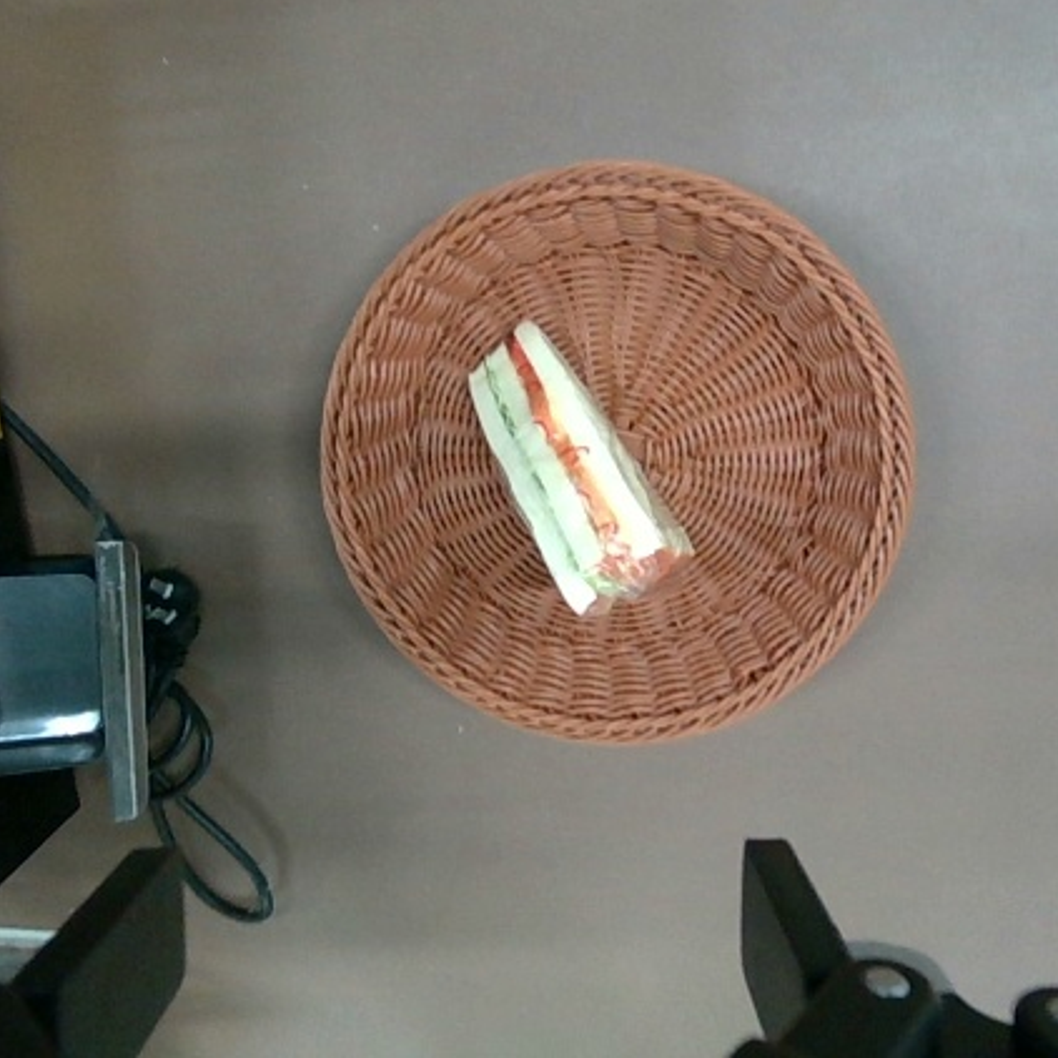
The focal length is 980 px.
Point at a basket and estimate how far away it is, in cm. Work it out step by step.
Location: (738, 362)
Edges: (322, 452), (911, 452)
Apparent span = 911 − 322 = 589 px
Actual span ≈ 29.2 cm
Depth = focal length × actual span ÷ apparent span = 980 × 29.2 ÷ 589 = 48.6 cm
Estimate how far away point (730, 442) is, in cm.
51.8
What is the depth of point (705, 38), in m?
0.489
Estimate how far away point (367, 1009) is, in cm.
62.4
